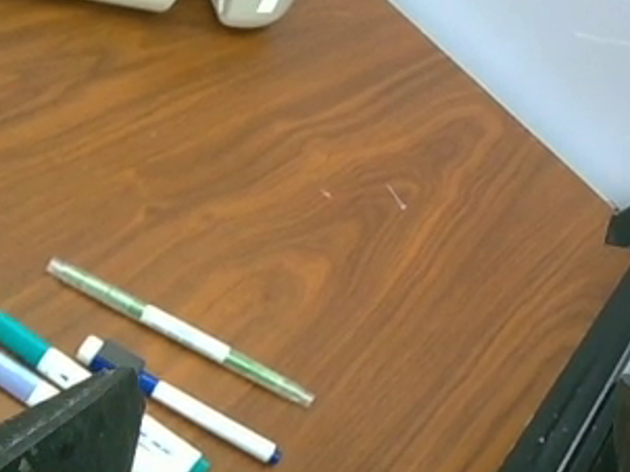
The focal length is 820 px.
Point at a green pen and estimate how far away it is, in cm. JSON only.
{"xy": [119, 301], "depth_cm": 41.9}
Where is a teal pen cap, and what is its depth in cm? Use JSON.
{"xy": [9, 333], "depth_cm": 37.5}
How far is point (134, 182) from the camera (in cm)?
48.2
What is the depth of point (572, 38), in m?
0.785
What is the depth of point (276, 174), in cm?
55.2
